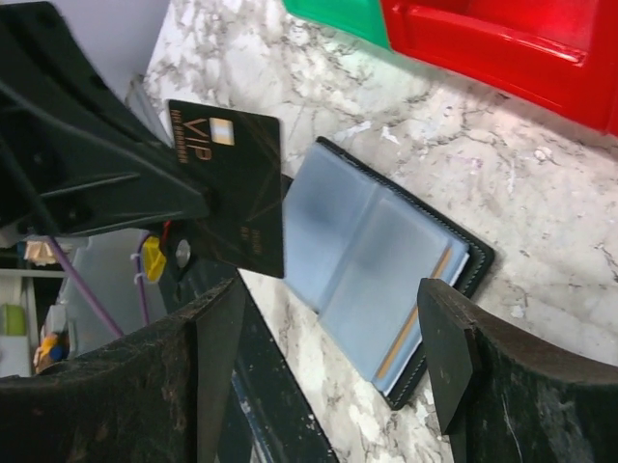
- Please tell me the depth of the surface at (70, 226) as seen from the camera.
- Around 21.7 centimeters
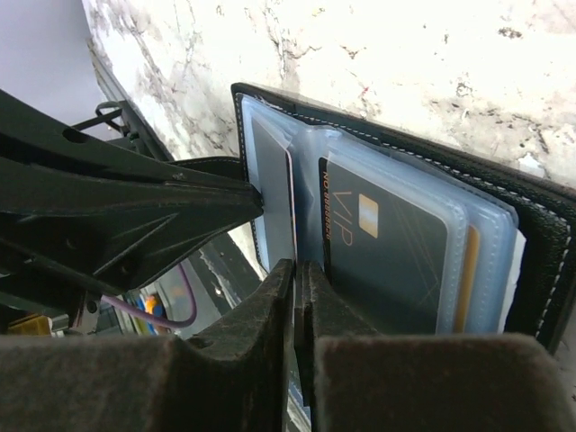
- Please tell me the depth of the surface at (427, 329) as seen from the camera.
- Around 10.4 centimeters
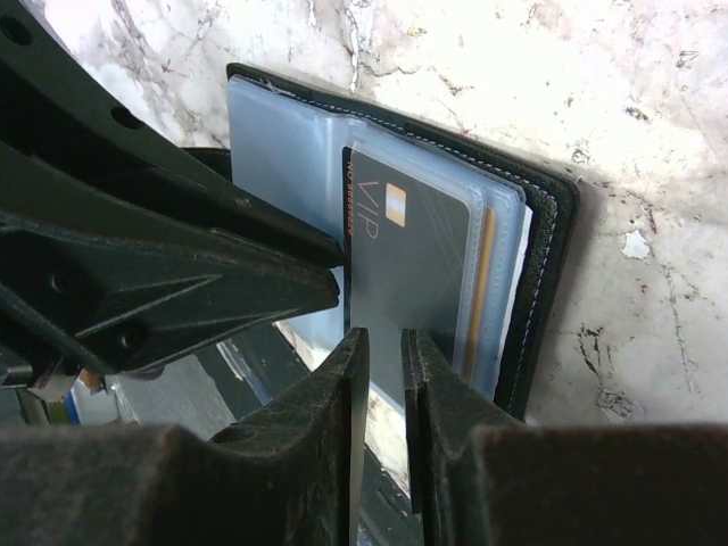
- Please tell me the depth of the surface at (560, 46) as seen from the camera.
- Around 10.1 centimeters
